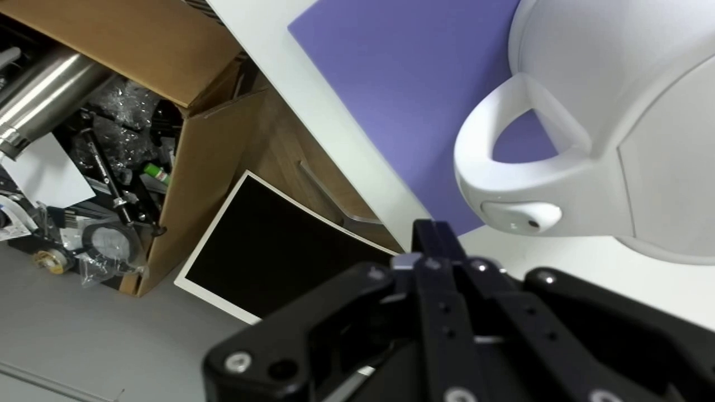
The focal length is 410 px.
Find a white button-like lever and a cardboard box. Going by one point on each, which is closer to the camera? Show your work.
White button-like lever: pixel (522, 218), depth ~ 19.2 cm
Cardboard box: pixel (152, 38), depth ~ 68.8 cm
Compare the depths: 19.2 < 68.8
Closer to the camera: white button-like lever
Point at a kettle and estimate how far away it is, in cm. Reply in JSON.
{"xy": [611, 60], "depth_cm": 17.0}
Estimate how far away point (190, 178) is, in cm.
80.8
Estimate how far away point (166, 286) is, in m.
1.008
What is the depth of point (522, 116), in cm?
34.1
